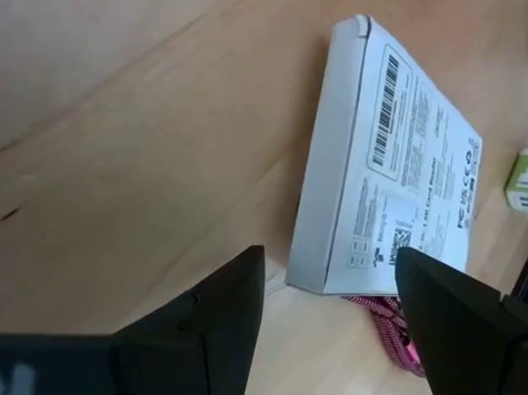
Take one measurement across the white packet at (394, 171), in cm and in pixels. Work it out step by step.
Actual span ≈ 7.9 cm
Edges: (372, 294), (414, 61)
Span in the image = √((414 - 372)² + (294 - 61)²) = 237 px
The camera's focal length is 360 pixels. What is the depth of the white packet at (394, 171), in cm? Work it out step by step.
Distance = focal length · actual span / span in the image = 360 · 7.9 / 237 = 12.0 cm
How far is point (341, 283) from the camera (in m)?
0.10
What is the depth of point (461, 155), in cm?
16.0
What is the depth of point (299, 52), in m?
0.11
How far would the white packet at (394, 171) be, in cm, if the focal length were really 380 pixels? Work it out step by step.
Distance = focal length · actual span / span in the image = 380 · 7.9 / 237 = 12.7 cm
